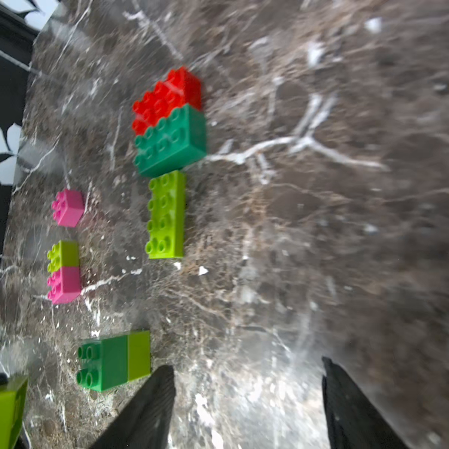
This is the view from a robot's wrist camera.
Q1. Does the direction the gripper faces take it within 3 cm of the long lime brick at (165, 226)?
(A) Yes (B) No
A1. (B) No

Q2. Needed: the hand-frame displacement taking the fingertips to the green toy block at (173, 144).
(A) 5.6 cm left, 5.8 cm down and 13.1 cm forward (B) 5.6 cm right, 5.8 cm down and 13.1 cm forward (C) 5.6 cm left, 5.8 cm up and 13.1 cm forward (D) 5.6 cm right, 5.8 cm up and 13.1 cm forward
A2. (C) 5.6 cm left, 5.8 cm up and 13.1 cm forward

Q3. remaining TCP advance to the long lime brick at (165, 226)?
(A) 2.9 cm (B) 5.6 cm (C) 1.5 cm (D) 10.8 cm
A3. (D) 10.8 cm

